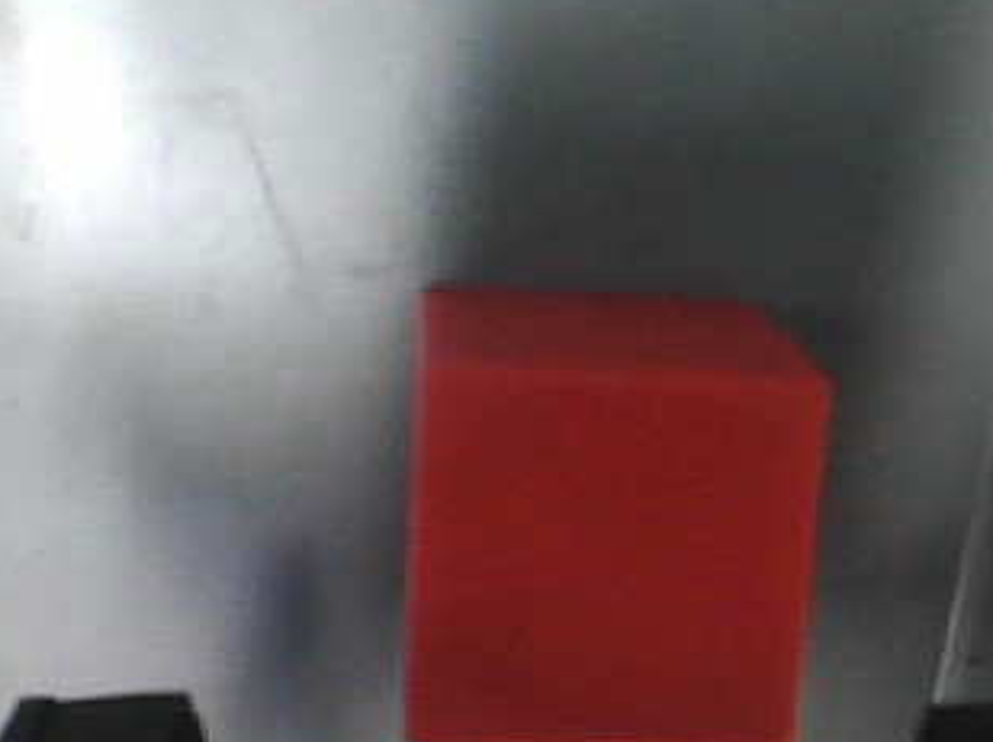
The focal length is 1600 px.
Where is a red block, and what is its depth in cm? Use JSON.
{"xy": [621, 448], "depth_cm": 13.1}
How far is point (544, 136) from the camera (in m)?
0.154
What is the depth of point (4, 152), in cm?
15.3
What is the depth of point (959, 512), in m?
0.165
